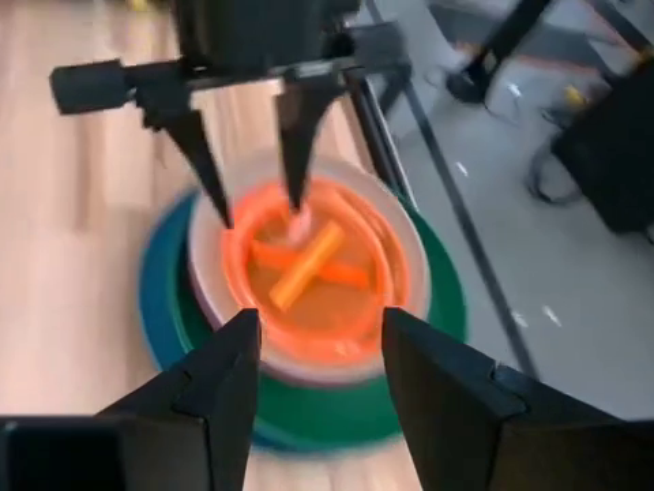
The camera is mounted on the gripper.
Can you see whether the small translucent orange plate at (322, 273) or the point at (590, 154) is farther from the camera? point at (590, 154)
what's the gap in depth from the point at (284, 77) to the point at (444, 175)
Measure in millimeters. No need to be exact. 1755
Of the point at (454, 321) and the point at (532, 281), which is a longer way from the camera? point at (532, 281)
